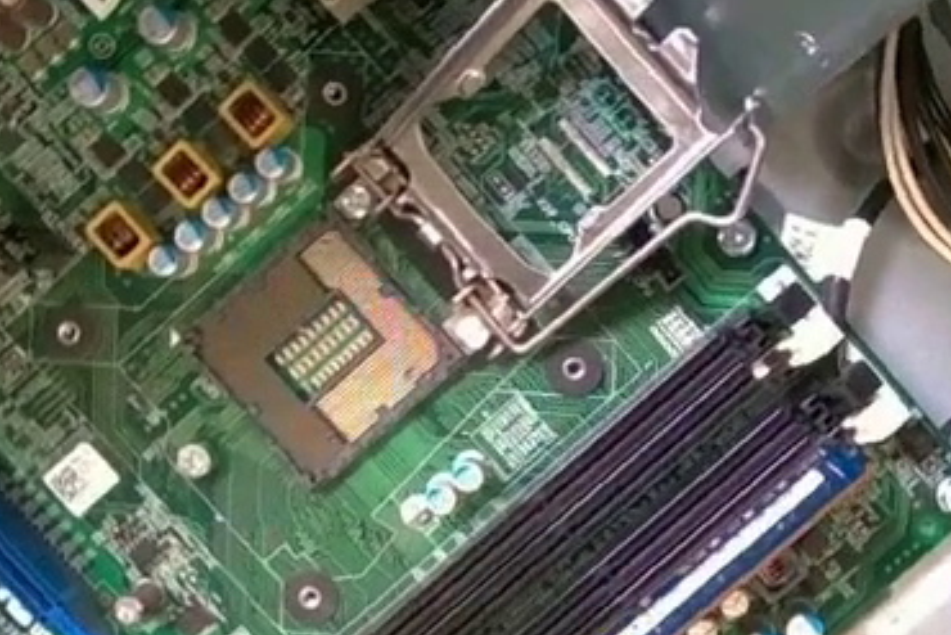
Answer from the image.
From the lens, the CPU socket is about 213 millimeters away.
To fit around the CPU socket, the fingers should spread 39 millimeters.
